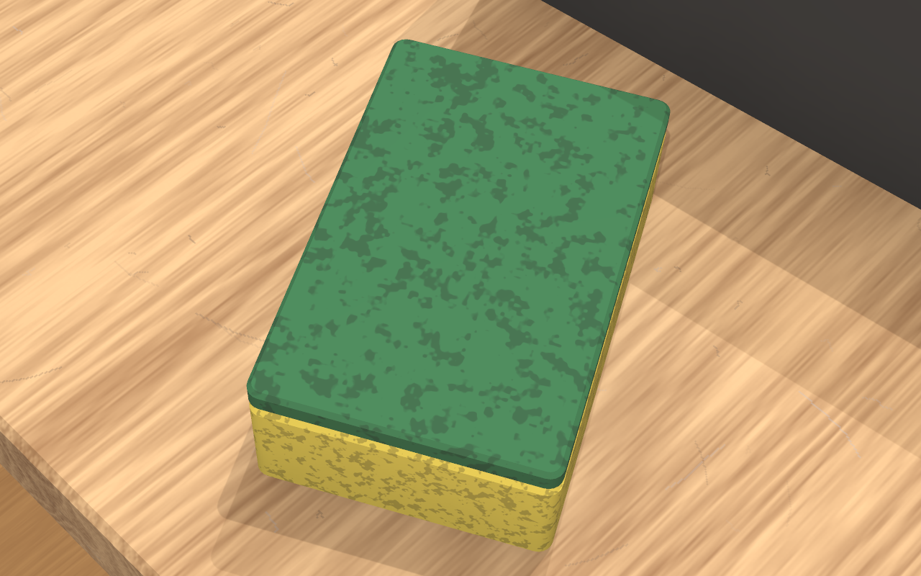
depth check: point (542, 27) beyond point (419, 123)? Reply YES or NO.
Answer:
YES
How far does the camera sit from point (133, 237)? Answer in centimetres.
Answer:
about 38.5 centimeters
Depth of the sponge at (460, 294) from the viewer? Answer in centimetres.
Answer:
about 33.6 centimeters
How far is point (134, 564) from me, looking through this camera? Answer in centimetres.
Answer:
about 34.0 centimeters
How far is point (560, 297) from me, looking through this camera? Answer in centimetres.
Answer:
about 33.7 centimeters
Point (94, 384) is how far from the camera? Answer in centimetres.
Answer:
about 36.2 centimeters
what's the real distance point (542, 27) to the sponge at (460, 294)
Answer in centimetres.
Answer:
about 11.6 centimeters
